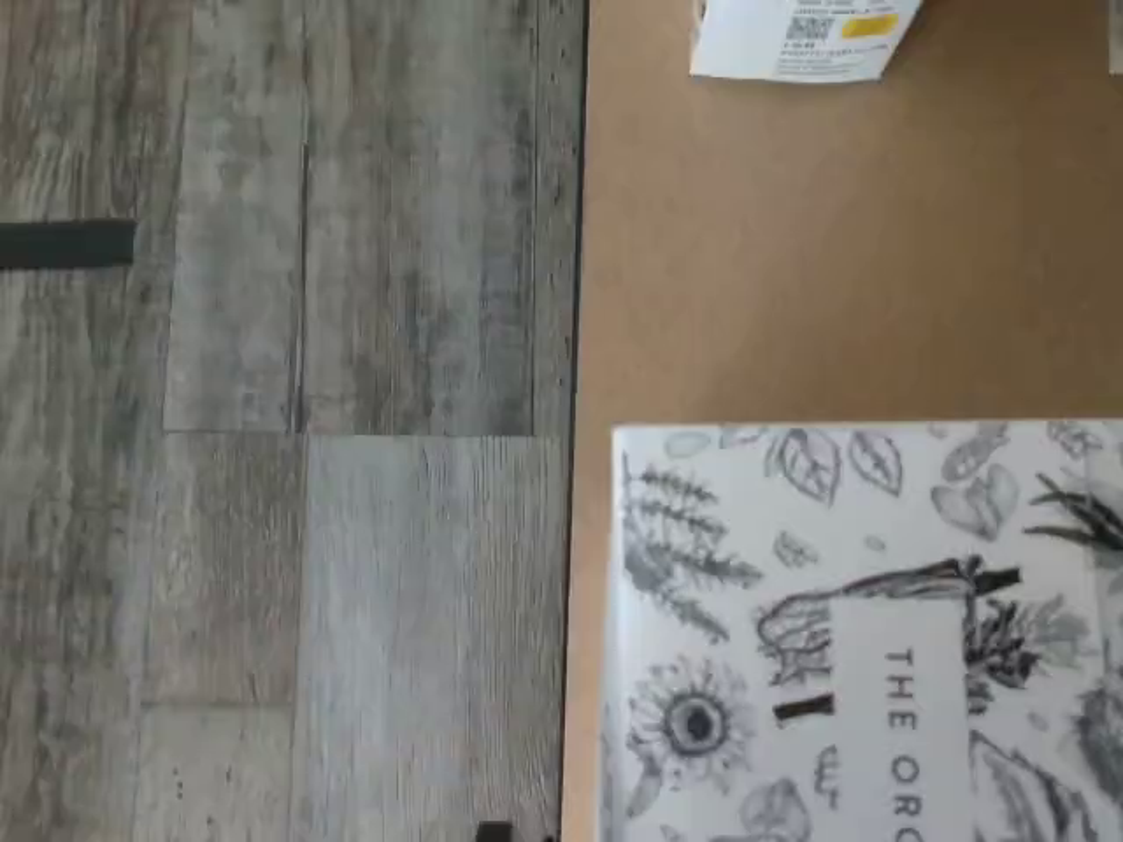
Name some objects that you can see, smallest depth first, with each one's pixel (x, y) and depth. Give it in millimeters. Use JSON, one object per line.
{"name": "dark grey strip", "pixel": [822, 704], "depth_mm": 120}
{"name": "white floral box", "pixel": [890, 632], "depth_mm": 121}
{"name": "white package with label", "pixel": [786, 41], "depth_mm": 299}
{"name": "dark grey strip", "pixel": [104, 242], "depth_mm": 400}

